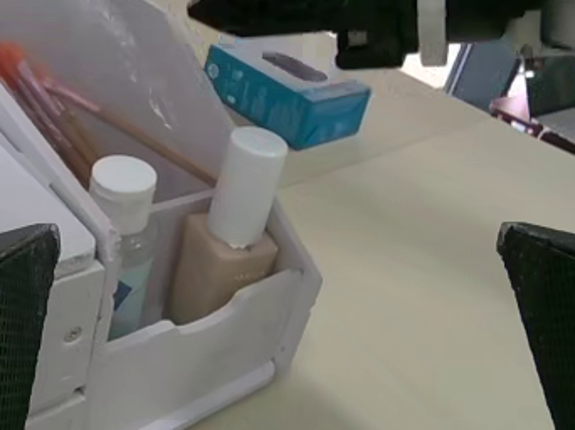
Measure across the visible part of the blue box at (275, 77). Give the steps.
Real size ≈ 13.9 cm
Endpoints: (222, 42), (356, 132)
Size in pixels = √((356 - 222)² + (132 - 42)²) = 161 px
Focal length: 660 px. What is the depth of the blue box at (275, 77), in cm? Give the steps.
Distance from the camera = focal length · real size / size in pixels = 660 · 13.9 / 161 = 57.0 cm
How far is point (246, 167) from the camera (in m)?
0.262
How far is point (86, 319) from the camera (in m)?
0.198
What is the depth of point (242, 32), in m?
0.306
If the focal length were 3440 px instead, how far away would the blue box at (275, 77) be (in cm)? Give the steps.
Distance from the camera = focal length · real size / size in pixels = 3440 · 13.9 / 161 = 297.0 cm
